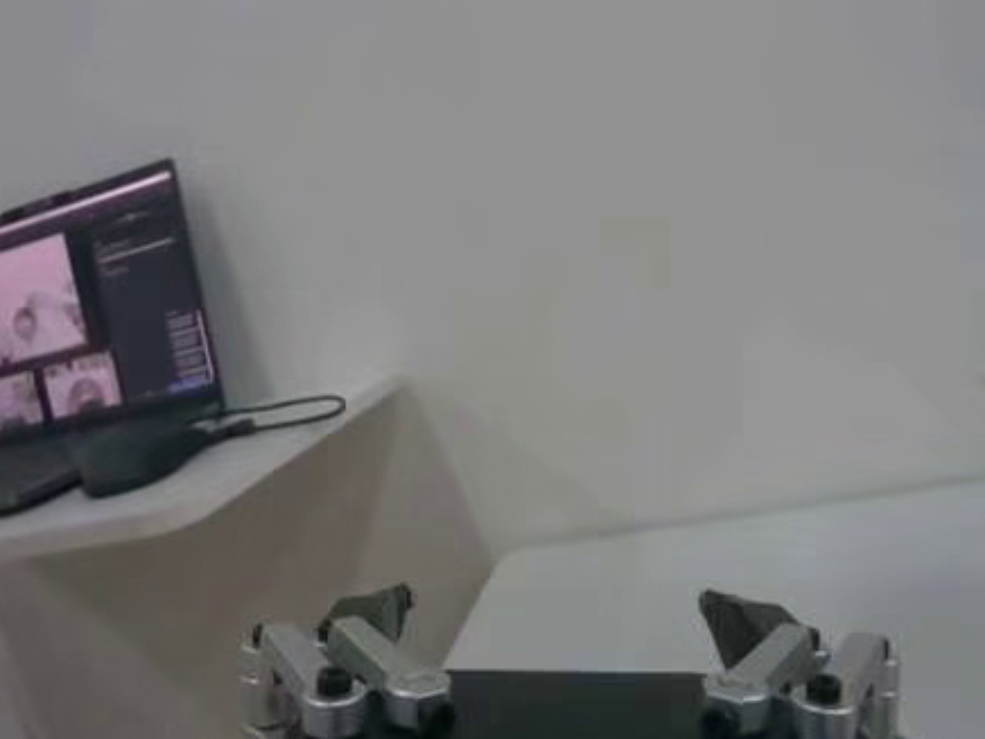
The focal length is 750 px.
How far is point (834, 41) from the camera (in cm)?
60.4
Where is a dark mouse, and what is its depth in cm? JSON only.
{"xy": [132, 457], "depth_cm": 52.1}
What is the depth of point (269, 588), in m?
0.858
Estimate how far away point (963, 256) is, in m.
0.616
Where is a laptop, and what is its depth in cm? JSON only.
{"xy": [62, 283], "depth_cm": 79.5}
